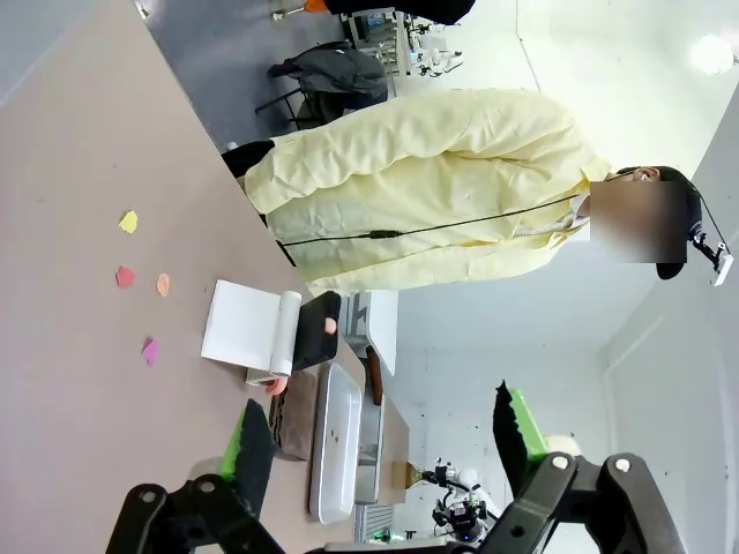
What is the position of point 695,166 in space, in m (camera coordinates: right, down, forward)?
(2.537, -1.051, 2.526)

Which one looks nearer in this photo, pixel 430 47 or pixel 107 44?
pixel 107 44

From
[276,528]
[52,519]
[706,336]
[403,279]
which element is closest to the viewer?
[52,519]

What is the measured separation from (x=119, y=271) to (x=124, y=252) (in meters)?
0.02

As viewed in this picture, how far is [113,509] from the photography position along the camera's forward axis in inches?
11.46

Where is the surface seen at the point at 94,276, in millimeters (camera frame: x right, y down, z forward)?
(-242, -19, 300)

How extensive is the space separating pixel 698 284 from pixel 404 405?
3.12 m

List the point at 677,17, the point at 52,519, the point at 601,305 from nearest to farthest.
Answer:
the point at 52,519 → the point at 677,17 → the point at 601,305

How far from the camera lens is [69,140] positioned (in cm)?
25.7

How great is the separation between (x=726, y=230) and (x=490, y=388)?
2.88 metres

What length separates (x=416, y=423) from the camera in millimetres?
4272

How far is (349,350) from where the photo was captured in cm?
113.9

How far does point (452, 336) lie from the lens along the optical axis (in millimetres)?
4435

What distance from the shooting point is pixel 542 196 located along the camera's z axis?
74.4cm

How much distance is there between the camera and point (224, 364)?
20.13 inches

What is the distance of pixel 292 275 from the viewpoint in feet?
2.47

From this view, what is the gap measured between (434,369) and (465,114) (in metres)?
4.06

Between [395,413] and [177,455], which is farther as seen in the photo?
[395,413]

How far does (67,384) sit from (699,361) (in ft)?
10.93

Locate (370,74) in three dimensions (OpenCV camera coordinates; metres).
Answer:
(-0.040, -1.178, 1.979)

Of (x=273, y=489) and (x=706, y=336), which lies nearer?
(x=273, y=489)

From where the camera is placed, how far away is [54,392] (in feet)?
0.82

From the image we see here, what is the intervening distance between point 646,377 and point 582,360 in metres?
1.04
